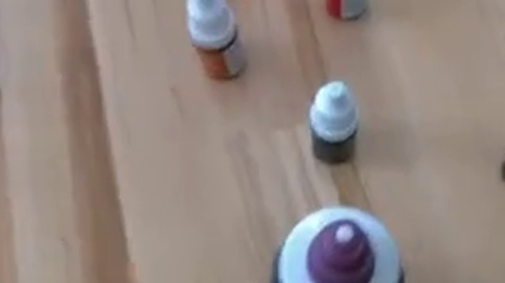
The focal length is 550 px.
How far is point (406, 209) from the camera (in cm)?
22.3
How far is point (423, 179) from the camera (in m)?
0.227
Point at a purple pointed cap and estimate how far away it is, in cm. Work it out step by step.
Pixel: (339, 251)
Edges: (308, 256), (374, 256)
Size in pixels = 374 - 308 = 66 px
Actual size ≈ 1.4 cm
Distance = focal length · actual size / size in pixels = 550 · 1.4 / 66 = 11.7 cm
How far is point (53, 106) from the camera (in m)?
0.237
